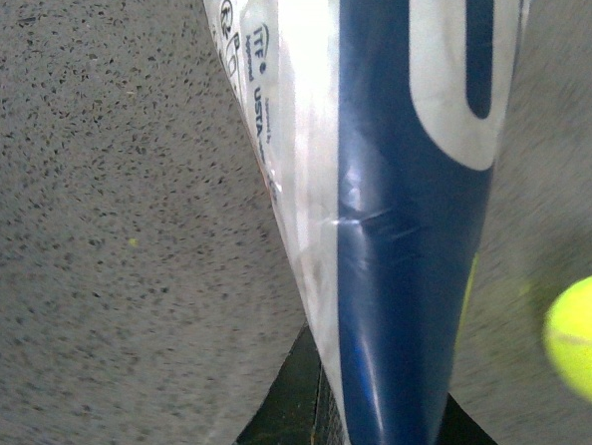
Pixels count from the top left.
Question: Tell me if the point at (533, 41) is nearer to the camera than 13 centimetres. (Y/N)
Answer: N.

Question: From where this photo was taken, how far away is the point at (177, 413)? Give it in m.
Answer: Around 0.171 metres.

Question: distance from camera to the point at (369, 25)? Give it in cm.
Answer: Around 6.0 centimetres.

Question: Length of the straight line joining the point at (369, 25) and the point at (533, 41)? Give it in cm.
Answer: Around 25.9 centimetres.

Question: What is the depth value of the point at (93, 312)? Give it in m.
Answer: Around 0.170 metres.

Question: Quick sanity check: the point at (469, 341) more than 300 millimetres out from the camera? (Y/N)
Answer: N.

